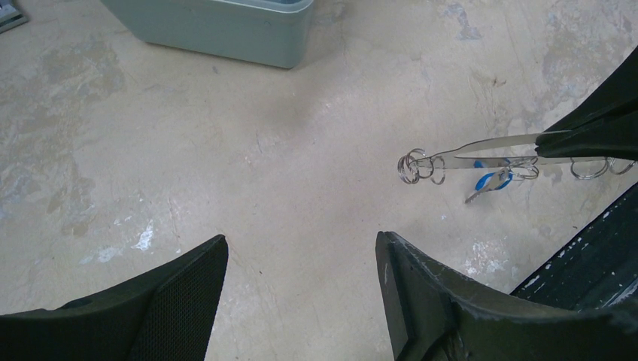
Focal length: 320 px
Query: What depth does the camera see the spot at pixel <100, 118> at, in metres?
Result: 0.334
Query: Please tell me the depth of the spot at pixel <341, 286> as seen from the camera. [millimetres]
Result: 306
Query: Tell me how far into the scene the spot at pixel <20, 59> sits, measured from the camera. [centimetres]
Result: 34.5
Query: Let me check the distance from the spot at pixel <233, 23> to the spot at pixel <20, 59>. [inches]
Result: 10.0
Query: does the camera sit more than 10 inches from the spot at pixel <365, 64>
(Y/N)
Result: Y.
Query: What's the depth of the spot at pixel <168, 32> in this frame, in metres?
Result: 0.320
